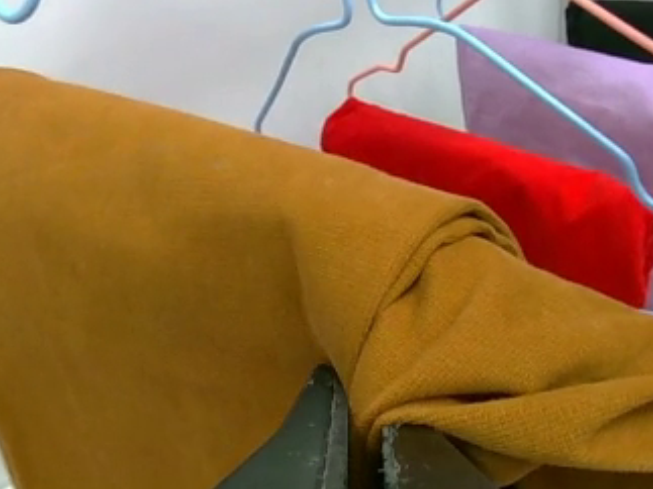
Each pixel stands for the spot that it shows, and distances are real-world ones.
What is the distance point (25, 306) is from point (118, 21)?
18.90 inches

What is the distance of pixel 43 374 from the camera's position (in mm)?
213

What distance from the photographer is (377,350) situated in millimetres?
118

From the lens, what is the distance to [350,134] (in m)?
0.575

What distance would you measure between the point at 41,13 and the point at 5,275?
0.448m

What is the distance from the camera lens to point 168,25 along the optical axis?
665 mm

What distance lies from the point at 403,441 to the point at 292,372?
4.8 centimetres

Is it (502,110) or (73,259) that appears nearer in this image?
(73,259)

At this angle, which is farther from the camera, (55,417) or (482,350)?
(55,417)

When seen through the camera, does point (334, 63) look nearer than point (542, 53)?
No

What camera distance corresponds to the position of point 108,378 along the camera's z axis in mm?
192

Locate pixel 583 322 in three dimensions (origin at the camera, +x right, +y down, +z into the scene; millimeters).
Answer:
(40, 12, 121)

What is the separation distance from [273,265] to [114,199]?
0.050 metres

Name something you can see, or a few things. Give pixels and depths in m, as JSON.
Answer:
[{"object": "trousers", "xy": [124, 263], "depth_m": 0.172}]

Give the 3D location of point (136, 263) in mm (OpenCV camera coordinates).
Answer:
(-40, 4, 169)

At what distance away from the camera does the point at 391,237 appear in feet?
0.416

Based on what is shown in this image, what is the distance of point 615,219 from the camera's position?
0.397 metres

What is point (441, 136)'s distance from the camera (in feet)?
1.675
